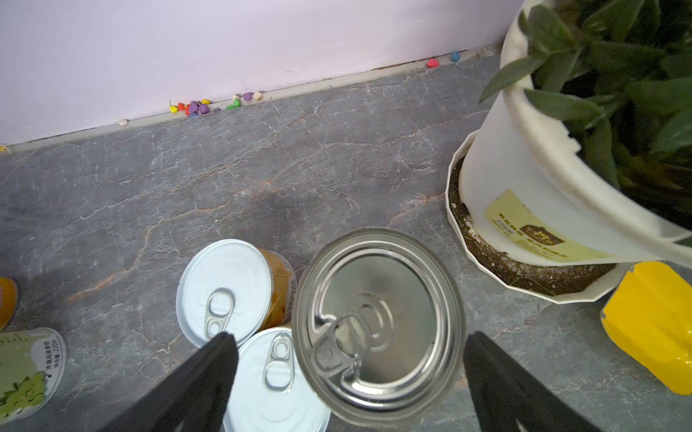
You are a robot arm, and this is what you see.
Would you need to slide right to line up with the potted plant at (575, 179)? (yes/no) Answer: Yes.
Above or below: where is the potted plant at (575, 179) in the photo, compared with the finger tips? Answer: The potted plant at (575, 179) appears above the finger tips in the photo.
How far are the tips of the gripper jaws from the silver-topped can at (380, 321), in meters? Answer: Something like 0.032 meters.
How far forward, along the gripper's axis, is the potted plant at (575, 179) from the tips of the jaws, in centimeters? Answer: Roughly 2.9 centimeters ahead of the tips.
